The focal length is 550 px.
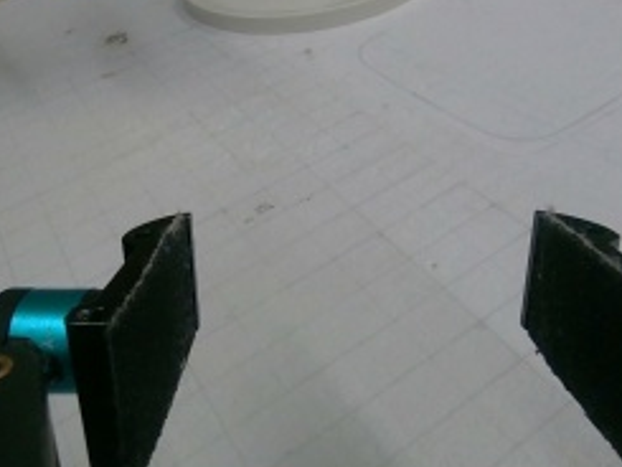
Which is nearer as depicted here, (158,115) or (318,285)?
(318,285)

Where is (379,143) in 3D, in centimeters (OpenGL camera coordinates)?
(3.4, 4.5, -27.8)

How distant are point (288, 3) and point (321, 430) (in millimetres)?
305

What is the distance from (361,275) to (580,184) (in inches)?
4.15

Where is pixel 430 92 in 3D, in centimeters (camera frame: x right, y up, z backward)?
(6.5, 7.7, -30.3)

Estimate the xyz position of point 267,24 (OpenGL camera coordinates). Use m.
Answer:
(-0.030, 0.143, -0.375)

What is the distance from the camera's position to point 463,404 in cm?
17.8

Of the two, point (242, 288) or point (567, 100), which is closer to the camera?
point (242, 288)

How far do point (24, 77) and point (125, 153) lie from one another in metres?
0.148

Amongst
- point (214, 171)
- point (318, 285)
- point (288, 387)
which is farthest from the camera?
point (214, 171)

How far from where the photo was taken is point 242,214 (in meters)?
0.255

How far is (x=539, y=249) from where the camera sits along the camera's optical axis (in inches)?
4.08

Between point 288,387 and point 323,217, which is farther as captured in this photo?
point 323,217

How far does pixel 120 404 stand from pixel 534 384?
0.149 m

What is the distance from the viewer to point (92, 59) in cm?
39.1

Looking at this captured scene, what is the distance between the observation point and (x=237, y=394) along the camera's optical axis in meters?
0.192

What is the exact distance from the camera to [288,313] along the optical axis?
213mm

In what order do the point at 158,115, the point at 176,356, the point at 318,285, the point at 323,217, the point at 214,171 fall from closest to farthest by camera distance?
1. the point at 176,356
2. the point at 318,285
3. the point at 323,217
4. the point at 214,171
5. the point at 158,115

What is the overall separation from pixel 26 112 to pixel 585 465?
35.5cm

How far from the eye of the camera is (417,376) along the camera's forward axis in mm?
187

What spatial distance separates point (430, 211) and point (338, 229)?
4.0 centimetres

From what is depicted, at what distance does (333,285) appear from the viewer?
0.219 m

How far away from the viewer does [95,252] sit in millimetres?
252
